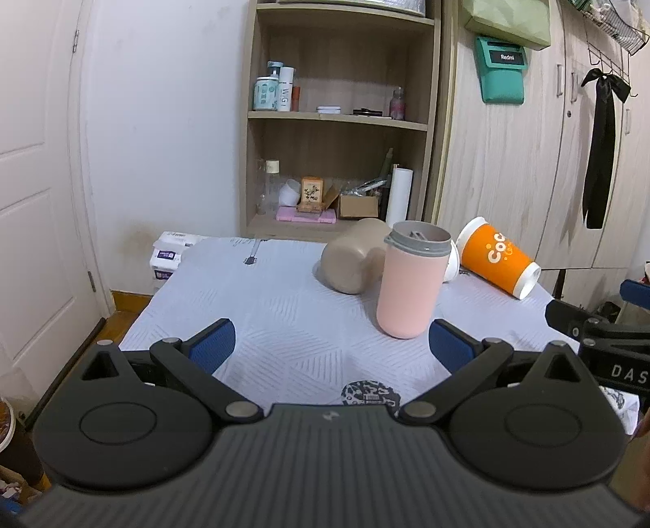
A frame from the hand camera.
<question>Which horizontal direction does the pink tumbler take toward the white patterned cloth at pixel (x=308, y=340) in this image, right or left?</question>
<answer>left</answer>
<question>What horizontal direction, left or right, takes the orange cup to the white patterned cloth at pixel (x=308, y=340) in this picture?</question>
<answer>left</answer>
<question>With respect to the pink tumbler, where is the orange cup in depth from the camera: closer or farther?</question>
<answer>farther</answer>
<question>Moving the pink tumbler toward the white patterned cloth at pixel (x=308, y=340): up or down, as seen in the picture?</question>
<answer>down</answer>
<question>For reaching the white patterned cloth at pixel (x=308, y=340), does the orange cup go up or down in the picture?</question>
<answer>down</answer>
